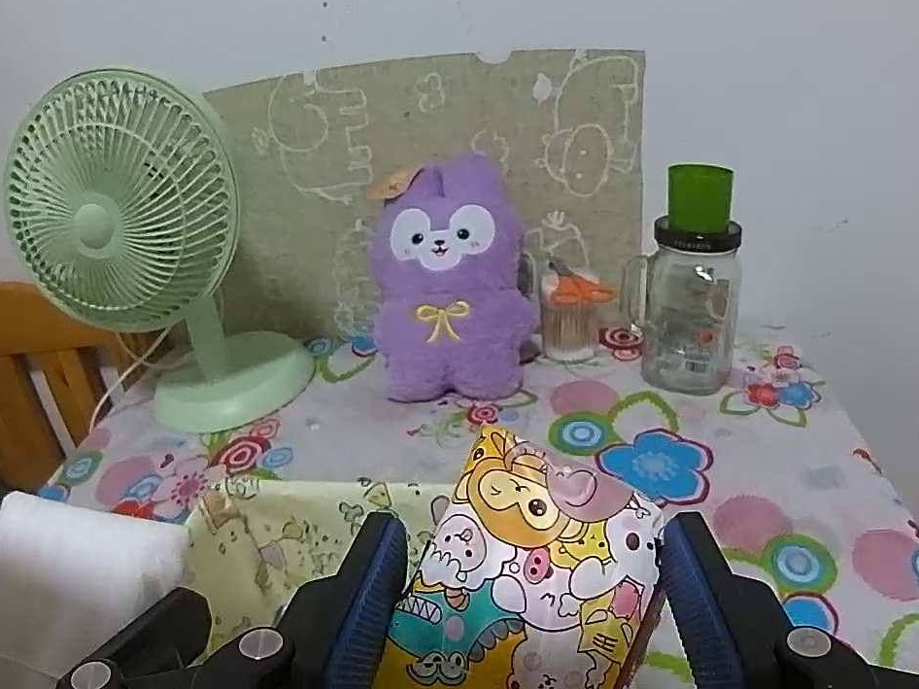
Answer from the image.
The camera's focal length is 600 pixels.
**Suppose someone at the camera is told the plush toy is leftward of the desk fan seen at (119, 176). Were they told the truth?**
No.

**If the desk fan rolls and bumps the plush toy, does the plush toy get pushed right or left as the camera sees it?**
Right.

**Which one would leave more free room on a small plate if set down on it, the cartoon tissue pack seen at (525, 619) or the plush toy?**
The cartoon tissue pack.

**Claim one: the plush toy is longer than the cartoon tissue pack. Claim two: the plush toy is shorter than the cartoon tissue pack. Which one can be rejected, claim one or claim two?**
Claim two.

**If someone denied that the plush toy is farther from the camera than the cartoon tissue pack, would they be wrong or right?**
Wrong.

